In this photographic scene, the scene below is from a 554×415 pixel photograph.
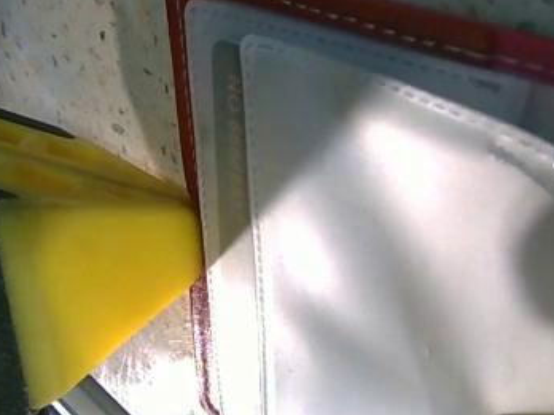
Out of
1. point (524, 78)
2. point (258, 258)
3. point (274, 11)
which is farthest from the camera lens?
point (258, 258)

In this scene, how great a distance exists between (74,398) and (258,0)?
0.208 meters

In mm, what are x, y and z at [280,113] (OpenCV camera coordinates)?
(1, -14, 93)

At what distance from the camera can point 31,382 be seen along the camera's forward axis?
100 mm

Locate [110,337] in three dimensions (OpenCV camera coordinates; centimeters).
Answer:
(-2.8, 2.2, 10.8)

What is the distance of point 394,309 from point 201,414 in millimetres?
94

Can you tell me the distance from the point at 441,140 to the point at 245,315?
6.2 cm

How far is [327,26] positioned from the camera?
0.275 feet

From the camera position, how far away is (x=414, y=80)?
74 millimetres

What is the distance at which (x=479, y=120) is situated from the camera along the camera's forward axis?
0.070 m

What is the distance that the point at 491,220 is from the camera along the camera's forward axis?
7.3 cm

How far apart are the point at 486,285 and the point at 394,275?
15mm

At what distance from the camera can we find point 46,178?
107 millimetres

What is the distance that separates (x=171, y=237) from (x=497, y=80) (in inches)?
2.61

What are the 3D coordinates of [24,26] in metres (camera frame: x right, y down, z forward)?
(-0.058, -0.042, 0.152)

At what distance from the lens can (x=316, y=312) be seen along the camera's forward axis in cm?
10.5

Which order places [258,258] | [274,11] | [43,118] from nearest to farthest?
[274,11]
[258,258]
[43,118]

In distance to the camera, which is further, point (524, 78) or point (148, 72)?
point (148, 72)

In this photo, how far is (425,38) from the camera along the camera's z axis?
0.074 metres

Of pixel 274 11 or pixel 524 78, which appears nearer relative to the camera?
pixel 524 78

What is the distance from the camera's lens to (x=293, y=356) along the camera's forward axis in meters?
0.115

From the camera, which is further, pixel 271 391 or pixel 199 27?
pixel 271 391
